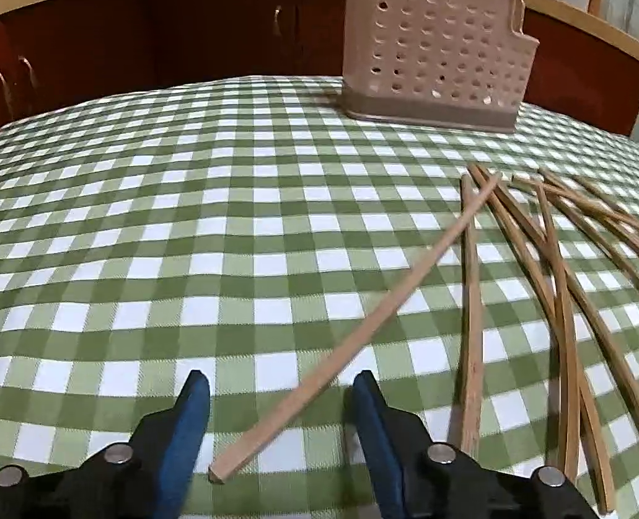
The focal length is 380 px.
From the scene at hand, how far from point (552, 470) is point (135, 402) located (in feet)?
0.418

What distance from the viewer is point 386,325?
0.149m

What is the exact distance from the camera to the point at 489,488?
64 mm

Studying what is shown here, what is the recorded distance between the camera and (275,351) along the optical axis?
0.447 feet

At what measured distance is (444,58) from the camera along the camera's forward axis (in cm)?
28.1

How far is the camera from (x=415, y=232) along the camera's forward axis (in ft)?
0.654

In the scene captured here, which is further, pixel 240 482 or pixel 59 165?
pixel 59 165

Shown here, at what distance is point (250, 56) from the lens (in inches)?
27.91

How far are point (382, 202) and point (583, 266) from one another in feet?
0.435

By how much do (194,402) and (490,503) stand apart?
8.1 centimetres

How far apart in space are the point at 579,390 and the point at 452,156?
0.667 ft

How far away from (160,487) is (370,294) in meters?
0.117

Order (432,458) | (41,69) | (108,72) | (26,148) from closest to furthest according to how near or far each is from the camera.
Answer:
(432,458) → (26,148) → (41,69) → (108,72)

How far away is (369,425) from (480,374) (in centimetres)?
5.7

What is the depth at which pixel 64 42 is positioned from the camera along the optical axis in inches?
19.10

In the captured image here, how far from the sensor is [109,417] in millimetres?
108

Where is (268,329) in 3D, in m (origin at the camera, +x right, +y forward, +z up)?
(-0.019, 0.143, -0.027)

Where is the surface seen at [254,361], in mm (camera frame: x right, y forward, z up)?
(-23, 132, -36)

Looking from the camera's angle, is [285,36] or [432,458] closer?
[432,458]

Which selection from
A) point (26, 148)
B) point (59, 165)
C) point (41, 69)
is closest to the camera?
point (59, 165)

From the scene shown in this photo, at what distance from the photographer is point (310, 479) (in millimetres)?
102

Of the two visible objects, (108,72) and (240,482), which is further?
(108,72)

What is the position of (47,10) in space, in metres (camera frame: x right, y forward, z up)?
(-0.438, 0.417, 0.438)
